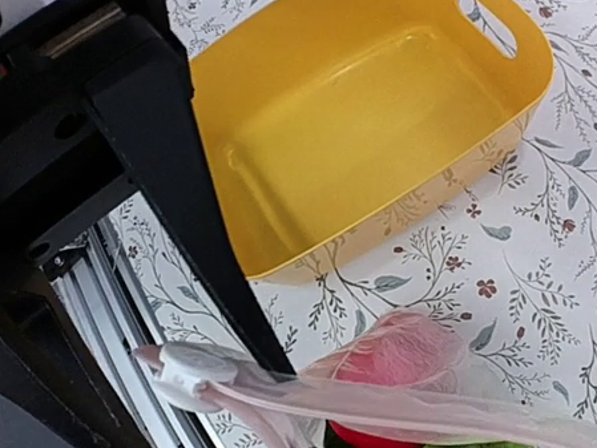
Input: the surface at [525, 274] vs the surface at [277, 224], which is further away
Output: the surface at [277, 224]
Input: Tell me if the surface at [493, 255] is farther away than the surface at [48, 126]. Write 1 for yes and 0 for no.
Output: 1
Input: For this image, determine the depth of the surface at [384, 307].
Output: about 14.9 inches
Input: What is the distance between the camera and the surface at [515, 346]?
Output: about 13.2 inches
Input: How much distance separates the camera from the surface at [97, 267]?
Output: about 19.2 inches
